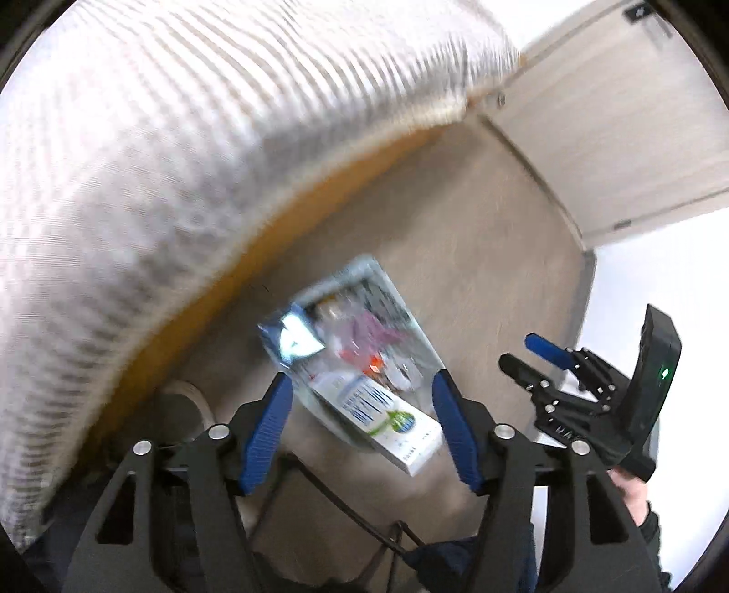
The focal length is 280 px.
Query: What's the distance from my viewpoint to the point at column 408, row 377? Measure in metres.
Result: 0.497m or so.
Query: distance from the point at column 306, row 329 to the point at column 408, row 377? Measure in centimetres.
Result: The distance is about 22.3cm.
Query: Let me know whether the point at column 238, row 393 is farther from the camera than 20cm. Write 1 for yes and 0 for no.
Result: 1
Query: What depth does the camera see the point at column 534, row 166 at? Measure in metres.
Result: Roughly 0.942m from the viewpoint.
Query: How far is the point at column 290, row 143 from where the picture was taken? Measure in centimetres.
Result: Maybe 14.4cm.
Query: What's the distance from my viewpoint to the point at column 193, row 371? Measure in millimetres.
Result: 463mm or so.
